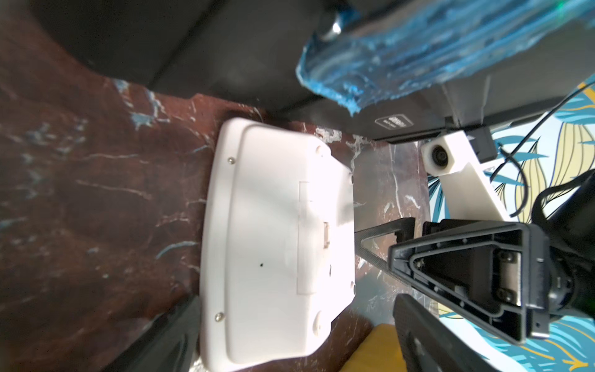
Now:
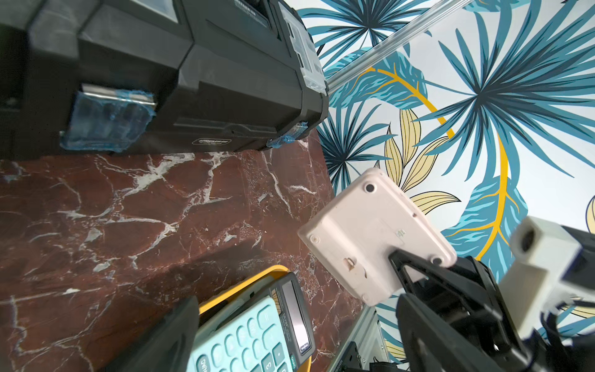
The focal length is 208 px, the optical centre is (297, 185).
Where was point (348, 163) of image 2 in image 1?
hidden
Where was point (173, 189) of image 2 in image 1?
hidden
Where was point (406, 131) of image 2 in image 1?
[566, 155]
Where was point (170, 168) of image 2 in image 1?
hidden
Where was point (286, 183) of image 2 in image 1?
[403, 191]
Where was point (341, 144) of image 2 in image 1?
hidden
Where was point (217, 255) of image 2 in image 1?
hidden
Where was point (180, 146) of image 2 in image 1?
[356, 119]
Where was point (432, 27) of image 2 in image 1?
out of view
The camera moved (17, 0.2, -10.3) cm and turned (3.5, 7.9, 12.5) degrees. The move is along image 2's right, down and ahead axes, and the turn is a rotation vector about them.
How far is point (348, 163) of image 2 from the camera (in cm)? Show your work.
Same point in image 1: hidden, so can't triangulate
Estimated depth ~ 77.4 cm
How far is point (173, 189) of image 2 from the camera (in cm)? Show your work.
Same point in image 1: hidden, so can't triangulate
Estimated depth ~ 29.2 cm
